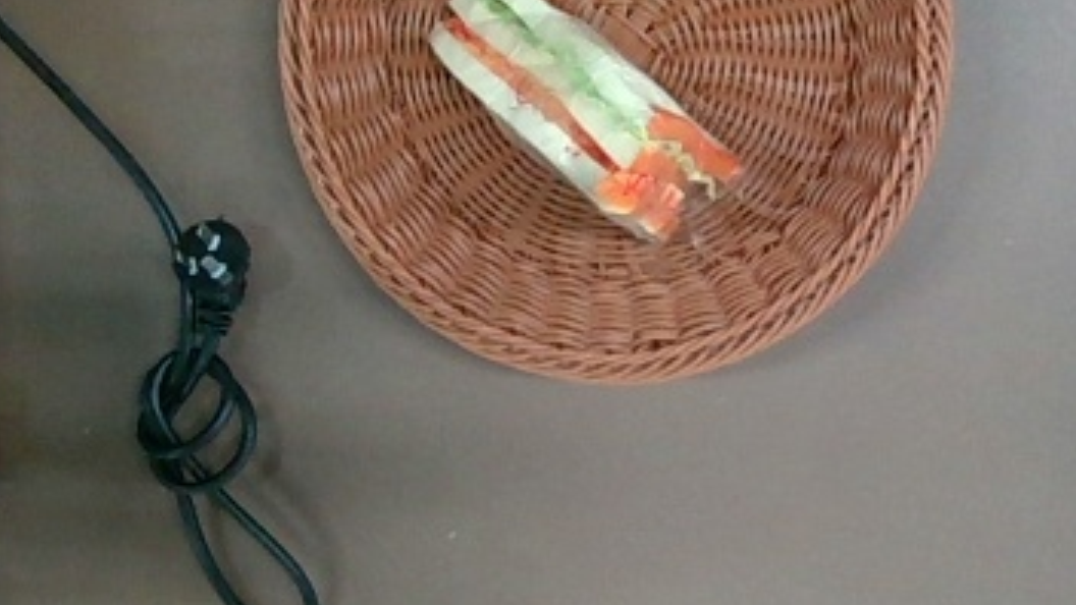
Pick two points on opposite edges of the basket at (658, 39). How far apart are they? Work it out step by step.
True size ≈ 29.1 cm
Edges: (279, 39), (952, 39)
Size in pixels = 952 − 279 = 673 px
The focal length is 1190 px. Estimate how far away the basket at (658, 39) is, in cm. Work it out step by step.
Depth = focal length × true size / size in pixels = 1190 × 29.1 / 673 = 51.5 cm
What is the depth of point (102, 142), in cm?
58.4
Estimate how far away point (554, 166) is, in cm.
46.4
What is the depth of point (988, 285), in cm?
58.2
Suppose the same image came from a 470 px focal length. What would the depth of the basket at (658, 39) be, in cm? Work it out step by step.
Depth = focal length × true size / size in pixels = 470 × 29.1 / 673 = 20.3 cm
